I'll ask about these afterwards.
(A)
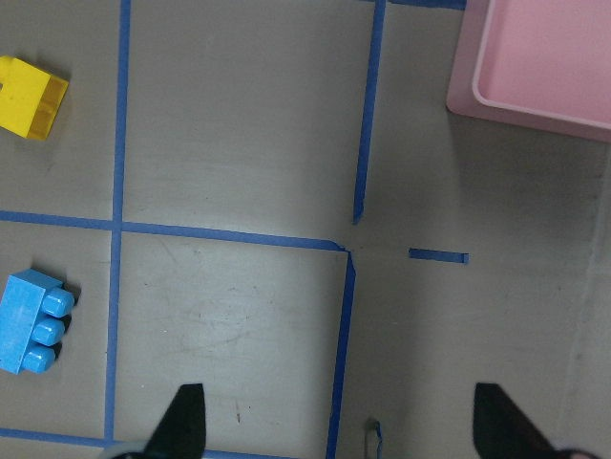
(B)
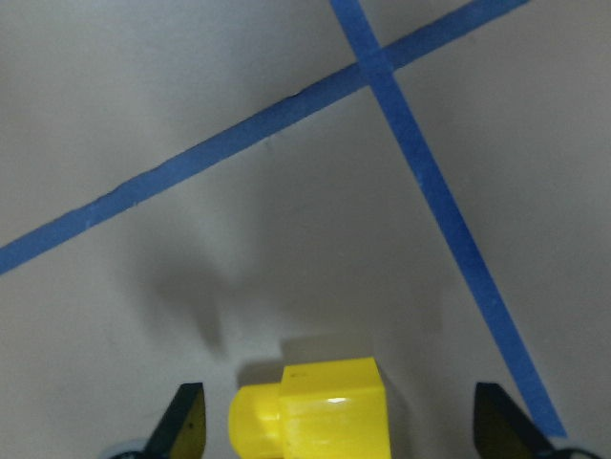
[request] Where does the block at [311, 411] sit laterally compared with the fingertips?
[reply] Left by 0.4 in.
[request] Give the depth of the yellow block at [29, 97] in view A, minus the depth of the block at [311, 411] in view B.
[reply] 9.8 in.
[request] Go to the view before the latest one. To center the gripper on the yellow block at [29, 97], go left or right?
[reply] Left.
